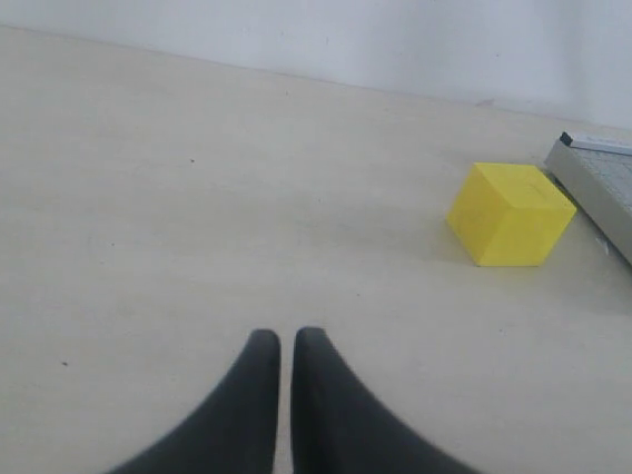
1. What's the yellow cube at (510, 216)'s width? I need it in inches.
I'd estimate 3.3 inches.
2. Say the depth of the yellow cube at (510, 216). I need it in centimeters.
Roughly 41.2 centimeters from the viewpoint.
